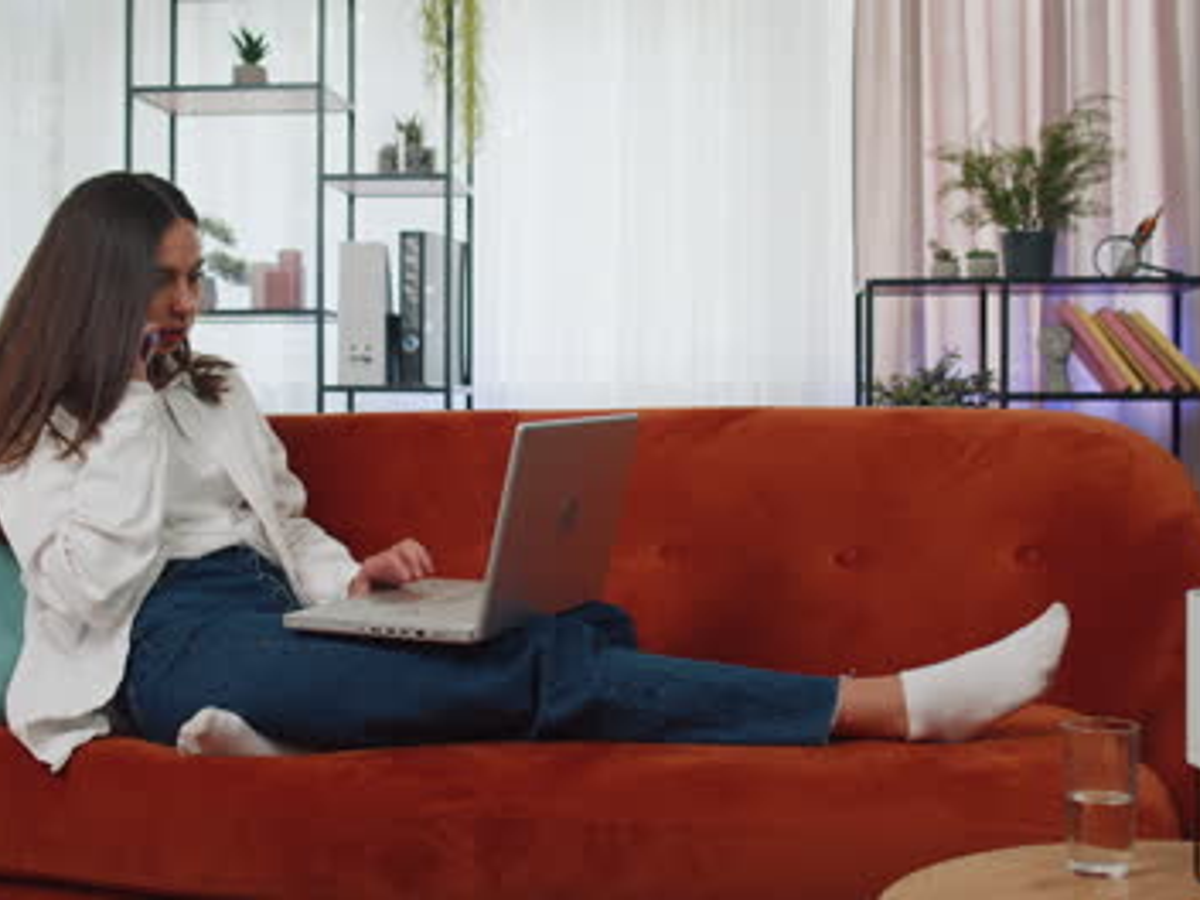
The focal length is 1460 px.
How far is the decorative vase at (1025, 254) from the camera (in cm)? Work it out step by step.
Edge pixels: (1001, 253), (1055, 253)
Actual span ~ 12.2 cm
Apparent span = 1055 - 1001 = 54 px
Distance from the camera = focal length * actual span / apparent span = 1460 * 12.2 / 54 = 329.9 cm
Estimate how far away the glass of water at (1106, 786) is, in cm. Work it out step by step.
Edge pixels: (1101, 716), (1101, 877)
Actual span ~ 11.9 cm
Apparent span = 877 - 716 = 161 px
Distance from the camera = focal length * actual span / apparent span = 1460 * 11.9 / 161 = 107.9 cm
